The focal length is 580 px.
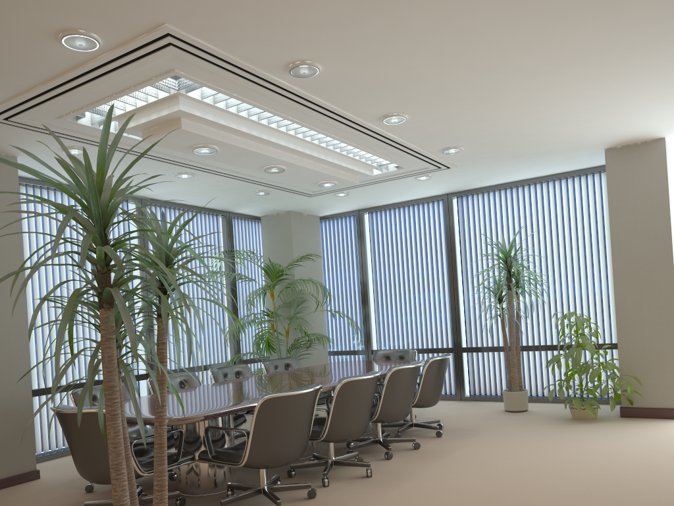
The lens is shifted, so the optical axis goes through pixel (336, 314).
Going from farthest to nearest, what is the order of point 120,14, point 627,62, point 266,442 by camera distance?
point 627,62 > point 266,442 > point 120,14

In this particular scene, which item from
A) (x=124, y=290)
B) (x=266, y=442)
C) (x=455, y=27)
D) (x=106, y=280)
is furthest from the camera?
(x=266, y=442)

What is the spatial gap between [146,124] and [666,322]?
5590mm

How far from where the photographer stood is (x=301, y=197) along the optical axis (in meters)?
8.15

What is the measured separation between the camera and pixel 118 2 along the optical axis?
3016mm

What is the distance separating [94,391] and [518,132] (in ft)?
15.5

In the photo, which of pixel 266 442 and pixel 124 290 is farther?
pixel 266 442

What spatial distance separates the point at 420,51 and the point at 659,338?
14.4ft

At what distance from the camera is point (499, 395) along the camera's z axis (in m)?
8.33

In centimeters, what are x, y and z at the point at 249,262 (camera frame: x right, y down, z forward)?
(-141, -84, 929)

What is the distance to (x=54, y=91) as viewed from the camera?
4.03 m

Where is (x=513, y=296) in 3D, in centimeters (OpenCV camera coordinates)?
(212, -22, 696)

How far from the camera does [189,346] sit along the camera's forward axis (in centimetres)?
188

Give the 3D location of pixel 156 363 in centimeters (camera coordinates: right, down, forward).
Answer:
(-64, 17, 208)

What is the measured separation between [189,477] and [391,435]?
250 cm

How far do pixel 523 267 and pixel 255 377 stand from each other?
3.62 m

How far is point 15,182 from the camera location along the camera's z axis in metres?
5.45

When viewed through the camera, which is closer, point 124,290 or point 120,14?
point 124,290

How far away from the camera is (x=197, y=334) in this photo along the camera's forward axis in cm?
828

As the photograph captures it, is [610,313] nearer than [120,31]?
No

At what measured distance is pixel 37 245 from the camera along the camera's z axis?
643cm

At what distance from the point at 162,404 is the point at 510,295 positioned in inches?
233

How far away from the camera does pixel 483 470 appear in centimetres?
477
